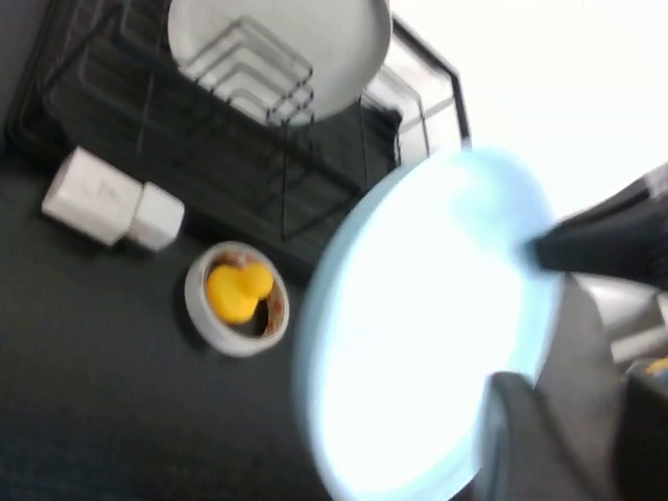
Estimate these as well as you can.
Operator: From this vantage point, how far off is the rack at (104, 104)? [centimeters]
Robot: Approximately 50.0 centimeters.
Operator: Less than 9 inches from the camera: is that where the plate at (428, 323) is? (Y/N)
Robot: N
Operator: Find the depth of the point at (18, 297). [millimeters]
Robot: Its depth is about 402 millimeters.
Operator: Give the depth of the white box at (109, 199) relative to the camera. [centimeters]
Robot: 45.3 centimeters or so.
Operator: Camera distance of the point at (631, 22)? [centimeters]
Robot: Depth: 70.5 centimeters.
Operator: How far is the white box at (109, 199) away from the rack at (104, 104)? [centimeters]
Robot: 9.4 centimeters or so.
